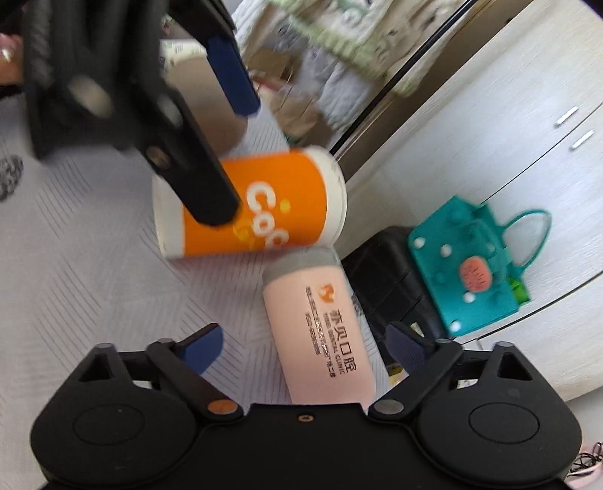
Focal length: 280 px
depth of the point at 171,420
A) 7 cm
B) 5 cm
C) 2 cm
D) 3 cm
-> B)
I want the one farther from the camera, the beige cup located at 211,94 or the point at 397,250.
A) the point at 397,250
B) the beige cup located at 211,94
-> A)
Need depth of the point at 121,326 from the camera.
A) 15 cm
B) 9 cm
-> A)
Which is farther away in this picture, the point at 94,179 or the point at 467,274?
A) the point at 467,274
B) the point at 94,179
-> A)
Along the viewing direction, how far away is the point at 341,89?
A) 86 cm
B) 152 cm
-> A)
